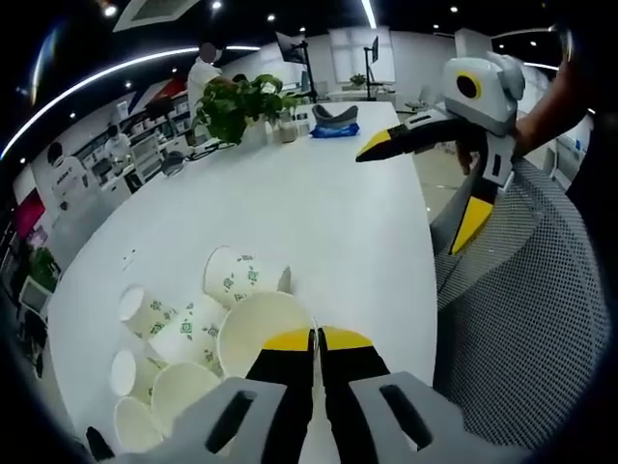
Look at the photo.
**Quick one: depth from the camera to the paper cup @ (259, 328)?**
It's about 5.3 inches away.

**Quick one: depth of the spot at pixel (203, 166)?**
It's about 27.6 inches away.

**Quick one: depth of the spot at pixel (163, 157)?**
It's about 88.1 inches away.

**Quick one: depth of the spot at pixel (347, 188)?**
It's about 15.6 inches away.

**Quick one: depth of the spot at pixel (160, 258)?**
It's about 12.7 inches away.

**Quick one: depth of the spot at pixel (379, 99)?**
It's about 98.5 inches away.

